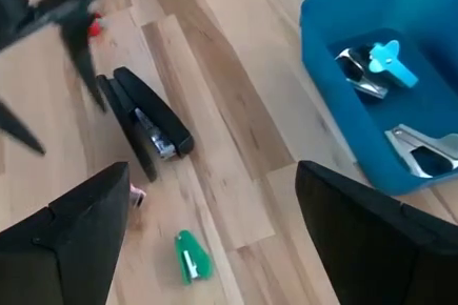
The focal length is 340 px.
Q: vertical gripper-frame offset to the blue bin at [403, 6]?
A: I'd say 4.0 cm up.
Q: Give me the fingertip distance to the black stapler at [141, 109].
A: About 23.1 cm.
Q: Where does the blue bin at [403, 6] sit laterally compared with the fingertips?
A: About 20.7 cm to the right, I think.
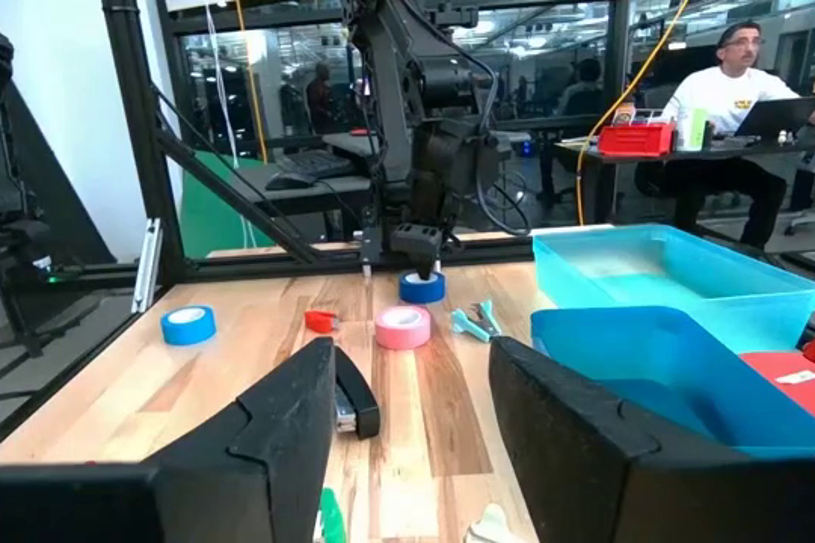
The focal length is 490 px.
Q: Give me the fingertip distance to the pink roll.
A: About 43.7 cm.
